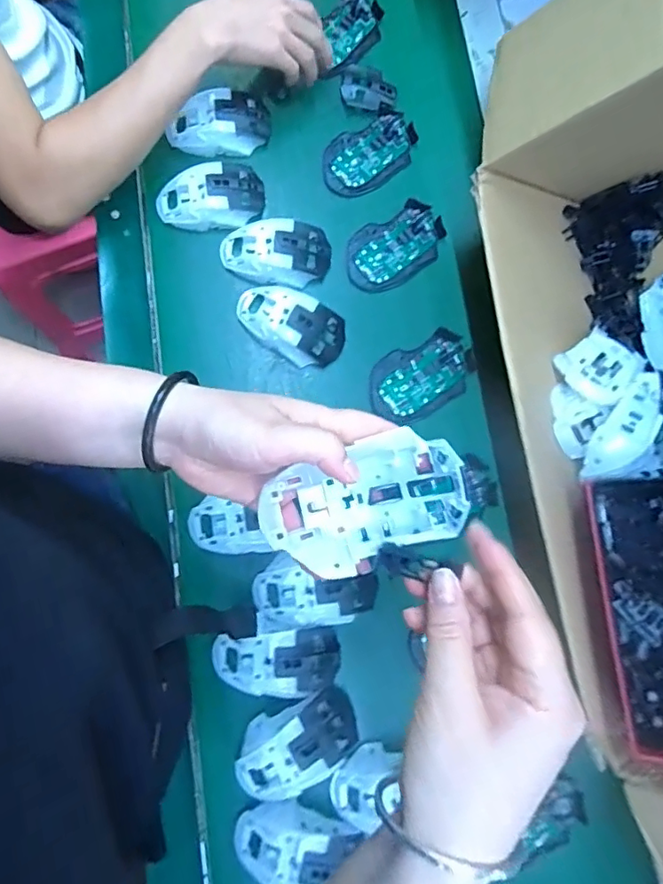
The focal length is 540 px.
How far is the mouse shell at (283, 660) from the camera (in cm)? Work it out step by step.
Opposite edges: (214, 670), (340, 660)
Actual size: about 11.7 cm
Size in the image = sqrt((340 - 214)^2 + (670 - 660)^2) = 126 px
Depth = focal length * actual size / size in the image = 540 * 11.7 / 126 = 50.1 cm
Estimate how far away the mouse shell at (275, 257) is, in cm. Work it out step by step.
Opposite edges: (220, 247), (331, 256)
Actual size: about 11.9 cm
Size in the image = sqrt((331 - 220)^2 + (256 - 247)^2) = 111 px
Depth = focal length * actual size / size in the image = 540 * 11.9 / 111 = 57.9 cm
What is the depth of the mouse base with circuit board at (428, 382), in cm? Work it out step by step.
Opposite edges: (370, 403), (471, 352)
Actual size: about 11.7 cm
Size in the image = sqrt((471 - 370)^2 + (403 - 352)^2) = 113 px
Depth = focal length * actual size / size in the image = 540 * 11.7 / 113 = 55.9 cm
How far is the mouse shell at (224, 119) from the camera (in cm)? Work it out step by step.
Opposite edges: (166, 130), (271, 130)
Actual size: about 11.7 cm
Size in the image = 271 - 166 = 105 px
Depth = focal length * actual size / size in the image = 540 * 11.7 / 105 = 60.2 cm
